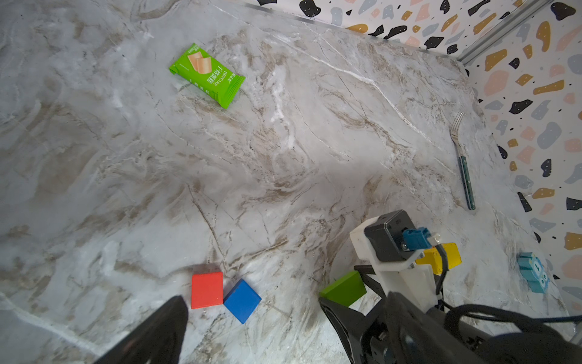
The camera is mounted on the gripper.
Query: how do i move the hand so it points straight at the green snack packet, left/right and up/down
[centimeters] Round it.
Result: left: 12 cm; up: 10 cm
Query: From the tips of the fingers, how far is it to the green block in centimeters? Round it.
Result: around 20 cm
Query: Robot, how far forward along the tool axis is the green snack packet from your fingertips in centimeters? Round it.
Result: around 25 cm
